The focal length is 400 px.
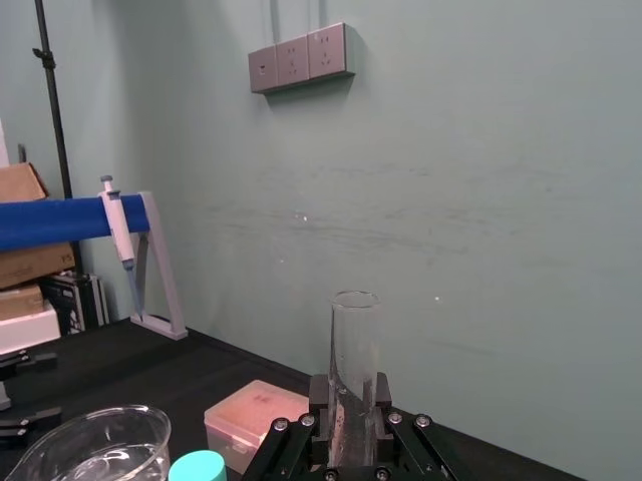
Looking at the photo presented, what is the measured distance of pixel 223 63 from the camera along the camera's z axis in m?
1.000

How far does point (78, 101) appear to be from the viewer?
1547mm

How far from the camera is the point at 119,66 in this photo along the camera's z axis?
4.313ft

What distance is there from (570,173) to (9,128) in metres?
2.653

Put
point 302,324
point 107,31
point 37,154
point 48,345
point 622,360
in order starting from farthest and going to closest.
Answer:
point 37,154 > point 107,31 > point 302,324 > point 48,345 > point 622,360

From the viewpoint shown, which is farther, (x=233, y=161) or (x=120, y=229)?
(x=233, y=161)

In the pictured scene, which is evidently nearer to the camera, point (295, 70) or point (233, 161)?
point (295, 70)

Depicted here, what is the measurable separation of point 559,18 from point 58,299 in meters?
1.887

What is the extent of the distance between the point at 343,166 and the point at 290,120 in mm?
180

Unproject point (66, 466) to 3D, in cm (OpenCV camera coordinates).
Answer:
(-19.2, 16.4, 29.1)

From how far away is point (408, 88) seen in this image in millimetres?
714

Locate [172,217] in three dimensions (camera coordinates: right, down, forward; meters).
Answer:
(-0.495, -0.094, 1.277)

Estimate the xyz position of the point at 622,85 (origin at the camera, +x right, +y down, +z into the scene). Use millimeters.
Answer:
(404, -219, 531)

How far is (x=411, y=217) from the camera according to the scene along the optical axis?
754 mm

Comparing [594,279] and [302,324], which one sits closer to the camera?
[594,279]

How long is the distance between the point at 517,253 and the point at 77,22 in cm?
168.1

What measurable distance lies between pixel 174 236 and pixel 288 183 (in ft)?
1.807

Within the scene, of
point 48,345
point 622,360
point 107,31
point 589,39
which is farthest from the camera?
point 107,31

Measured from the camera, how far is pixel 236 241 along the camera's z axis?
1093 mm

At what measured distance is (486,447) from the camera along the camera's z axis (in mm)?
431

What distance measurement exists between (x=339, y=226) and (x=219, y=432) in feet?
1.753

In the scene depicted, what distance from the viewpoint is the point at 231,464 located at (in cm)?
40.9

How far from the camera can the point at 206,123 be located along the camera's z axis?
1083mm
